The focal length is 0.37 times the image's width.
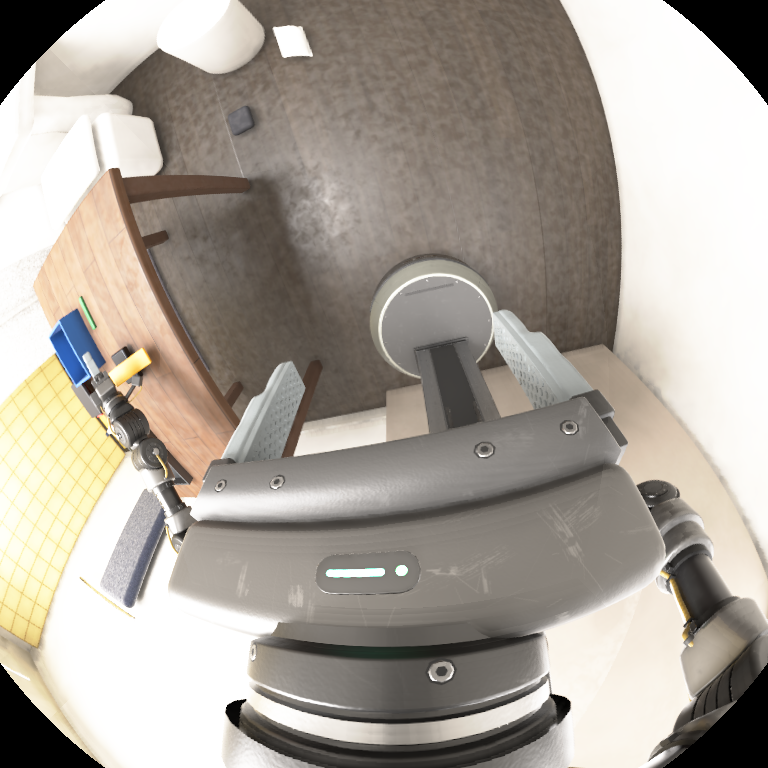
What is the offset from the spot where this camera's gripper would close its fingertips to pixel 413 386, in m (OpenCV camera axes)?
(0.159, 0.031, 1.432)

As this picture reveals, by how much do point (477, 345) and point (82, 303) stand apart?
4.658ft

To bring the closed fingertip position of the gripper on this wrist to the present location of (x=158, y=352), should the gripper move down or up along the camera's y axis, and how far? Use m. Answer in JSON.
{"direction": "up", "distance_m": 0.062}

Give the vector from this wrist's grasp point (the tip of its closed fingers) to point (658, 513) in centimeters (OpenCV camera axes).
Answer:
(37.3, 19.5, 8.2)

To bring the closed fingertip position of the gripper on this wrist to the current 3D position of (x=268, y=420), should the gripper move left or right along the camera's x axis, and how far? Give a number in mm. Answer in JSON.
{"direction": "left", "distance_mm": 55}

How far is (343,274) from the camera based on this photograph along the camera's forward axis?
1237mm

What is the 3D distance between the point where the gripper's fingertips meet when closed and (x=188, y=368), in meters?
0.655

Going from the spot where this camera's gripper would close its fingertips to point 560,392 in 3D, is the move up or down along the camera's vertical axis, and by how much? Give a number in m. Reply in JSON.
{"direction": "down", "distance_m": 0.020}

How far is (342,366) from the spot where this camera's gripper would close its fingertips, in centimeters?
139.7

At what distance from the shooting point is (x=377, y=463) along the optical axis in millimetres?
63

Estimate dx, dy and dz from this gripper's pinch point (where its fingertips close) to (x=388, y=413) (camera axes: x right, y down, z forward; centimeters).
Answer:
(1.8, 16.8, 130.6)

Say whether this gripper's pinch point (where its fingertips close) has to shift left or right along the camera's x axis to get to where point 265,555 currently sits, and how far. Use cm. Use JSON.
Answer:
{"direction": "left", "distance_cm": 2.9}

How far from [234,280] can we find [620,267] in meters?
2.065

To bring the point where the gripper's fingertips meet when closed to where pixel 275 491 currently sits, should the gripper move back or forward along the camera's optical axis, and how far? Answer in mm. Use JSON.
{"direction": "back", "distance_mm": 88}

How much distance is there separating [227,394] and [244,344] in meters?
0.312

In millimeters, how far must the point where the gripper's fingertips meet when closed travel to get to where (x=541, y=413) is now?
100

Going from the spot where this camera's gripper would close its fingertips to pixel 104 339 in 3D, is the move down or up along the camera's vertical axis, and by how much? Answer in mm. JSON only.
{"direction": "up", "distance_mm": 110}

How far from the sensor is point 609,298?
1.221 metres

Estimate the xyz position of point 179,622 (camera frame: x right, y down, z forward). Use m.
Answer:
(-0.976, 1.139, 0.767)

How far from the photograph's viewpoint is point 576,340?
1.390 m
